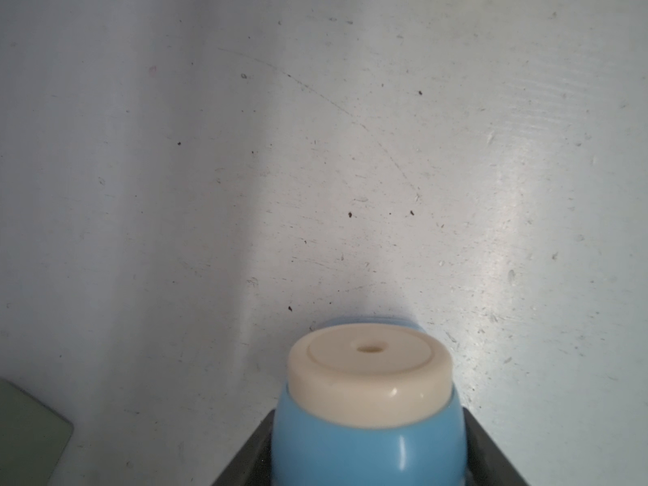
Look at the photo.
Could you estimate how far point x=578, y=116 is from the camera?
(A) 12 centimeters
(B) 8 centimeters
A

Does point x=173, y=399 lie beyond 8 centimeters of the camera?
(A) No
(B) Yes
B

So how far away from us is point x=467, y=448 in this picture?
(A) 7 centimeters
(B) 16 centimeters
(C) 11 centimeters
A

how far away is point x=213, y=245 from the camera in this shot
(A) 26 centimeters
(B) 15 centimeters
B

Give the depth of point x=476, y=312 relative to the camera.
(A) 13 centimeters
(B) 9 centimeters
A

Find out if point x=633, y=423 is farther than 6.7 centimeters from the camera
(A) Yes
(B) No
A

depth from camera for point x=575, y=104
(A) 12 centimeters
(B) 6 centimeters
(C) 25 centimeters
A

